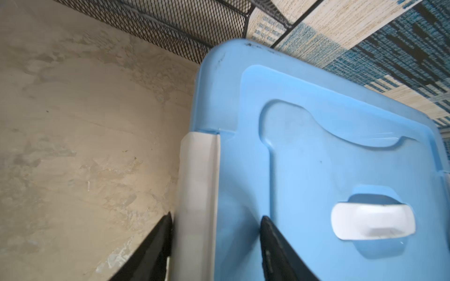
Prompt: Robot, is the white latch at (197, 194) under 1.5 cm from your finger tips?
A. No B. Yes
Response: A.

